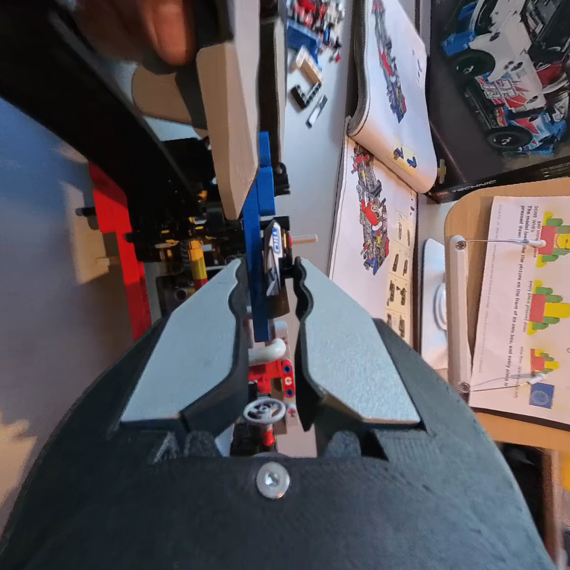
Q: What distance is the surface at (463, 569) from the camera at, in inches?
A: The camera is 1.6 in from the surface at (463, 569).
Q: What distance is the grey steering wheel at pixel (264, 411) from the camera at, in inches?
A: The camera is 6.1 in from the grey steering wheel at pixel (264, 411).
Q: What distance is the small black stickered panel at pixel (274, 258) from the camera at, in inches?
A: The camera is 5.2 in from the small black stickered panel at pixel (274, 258).
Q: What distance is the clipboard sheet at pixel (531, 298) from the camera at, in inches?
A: The camera is 14.8 in from the clipboard sheet at pixel (531, 298).
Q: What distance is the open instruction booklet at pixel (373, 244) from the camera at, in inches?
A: The camera is 14.8 in from the open instruction booklet at pixel (373, 244).
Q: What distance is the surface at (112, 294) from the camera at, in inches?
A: The camera is 6.8 in from the surface at (112, 294).
